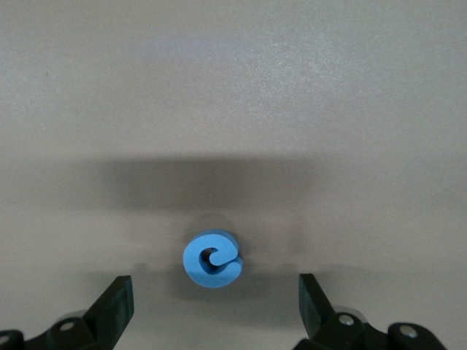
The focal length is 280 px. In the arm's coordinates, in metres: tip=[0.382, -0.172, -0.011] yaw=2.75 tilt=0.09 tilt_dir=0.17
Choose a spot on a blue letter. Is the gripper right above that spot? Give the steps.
Blue letter: at (211, 258)
Where the gripper would land: (216, 278)
Error right in the image ~ -0.002 m
Error up in the image ~ 0.015 m
Image right, in the arm's axes = (cos(yaw), sin(yaw)) = (cos(2.75), sin(2.75)) = (-0.924, 0.382)
Image up, in the arm's axes = (-sin(yaw), cos(yaw)) = (-0.382, -0.924)
Move = error right * image right + error up * image up = -0.002 * (-0.924, 0.382) + 0.015 * (-0.382, -0.924) = (-0.004, -0.015) m
Target = tip + move = (0.382, -0.172) + (-0.004, -0.015) = (0.378, -0.187) m
Length of the move = sqrt((-0.004)**2 + (-0.015)**2) = 0.016 m
Lined up (within 0.02 m)? 0.016 < 0.02, so yes
